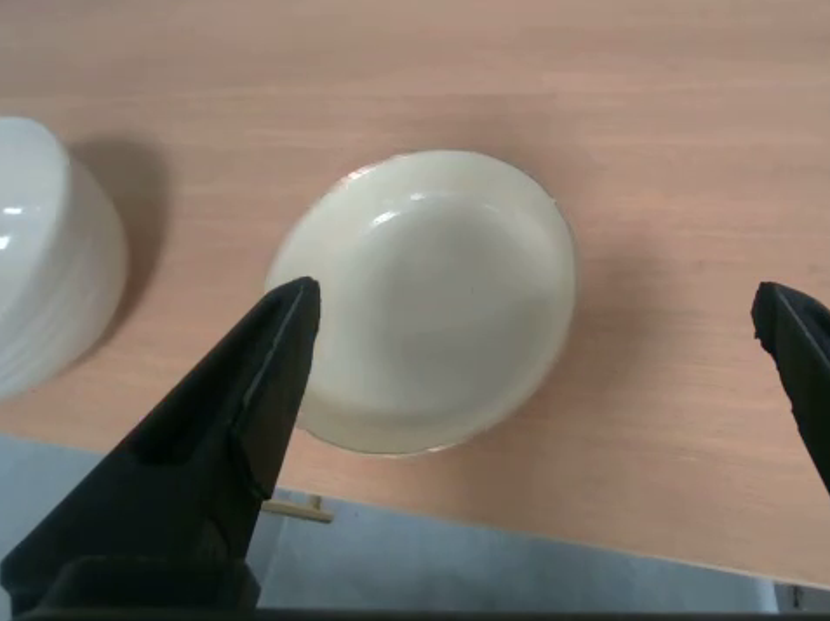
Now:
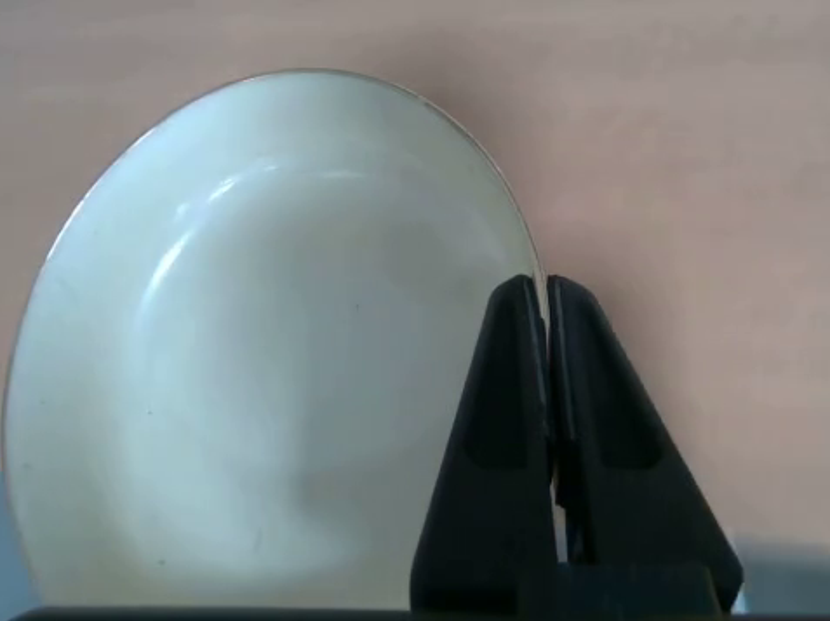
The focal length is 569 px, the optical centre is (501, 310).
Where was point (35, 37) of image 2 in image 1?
[197, 134]
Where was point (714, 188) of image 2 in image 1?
[739, 281]
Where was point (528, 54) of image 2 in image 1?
[590, 164]
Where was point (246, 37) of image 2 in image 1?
[363, 140]
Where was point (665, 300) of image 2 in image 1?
[696, 370]
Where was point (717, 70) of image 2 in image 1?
[746, 183]
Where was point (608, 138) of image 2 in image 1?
[653, 236]
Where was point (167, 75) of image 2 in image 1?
[300, 169]
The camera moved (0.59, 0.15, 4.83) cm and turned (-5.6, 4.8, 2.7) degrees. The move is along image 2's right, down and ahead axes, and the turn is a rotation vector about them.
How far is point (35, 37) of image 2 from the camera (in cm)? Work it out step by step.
In image 1: (197, 134)
Lens distortion: small
Corrected for the turn = (197, 134) rotated by (5.6, -4.8, -2.7) degrees = (110, 77)
Parallax in x = 110 − 35 = 75 px
Pixels from centre = 110 − 501 = -391 px
Depth = (focal length × move right − pixels from centre × move ahead) ÷ parallax = (569 × 0.59 − (-391) × 4.83) ÷ 75 = (335.71 − (-1888.53)) ÷ 75 = 2224.24 ÷ 75 = 29.7 cm
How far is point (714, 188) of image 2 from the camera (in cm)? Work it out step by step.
In image 1: (739, 281)
Lens distortion: small
Corrected for the turn = (739, 281) rotated by (5.6, -4.8, -2.7) degrees = (684, 217)
Parallax in x = 684 − 714 = -30 px
Pixels from centre = 684 − 501 = 183 px
Depth = (focal length × move right − pixels from centre × move ahead) ÷ parallax = (569 × 0.59 − 183 × 4.83) ÷ (-30) = (335.71 − 883.89) ÷ (-30) = -548.18 ÷ (-30) = 18.3 cm
